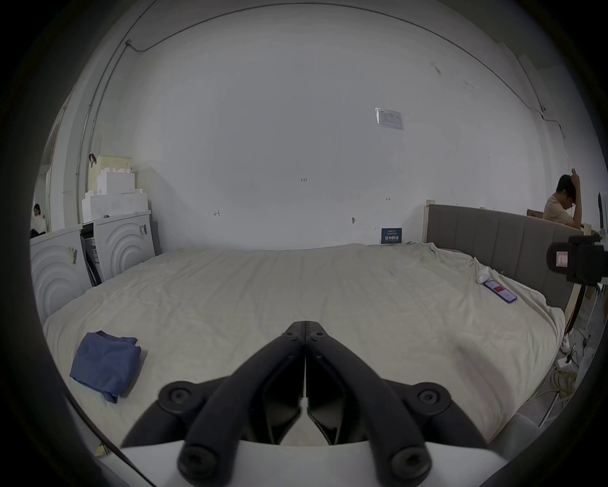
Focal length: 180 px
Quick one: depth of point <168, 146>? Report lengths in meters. 1.055 metres
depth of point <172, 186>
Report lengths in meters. 1.137 metres
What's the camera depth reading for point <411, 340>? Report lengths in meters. 0.338 metres
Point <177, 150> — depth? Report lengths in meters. 1.070 metres
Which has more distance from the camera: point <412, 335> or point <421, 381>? point <412, 335>
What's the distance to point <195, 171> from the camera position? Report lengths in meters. 1.119 metres
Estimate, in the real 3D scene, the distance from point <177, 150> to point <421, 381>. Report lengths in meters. 1.803 metres
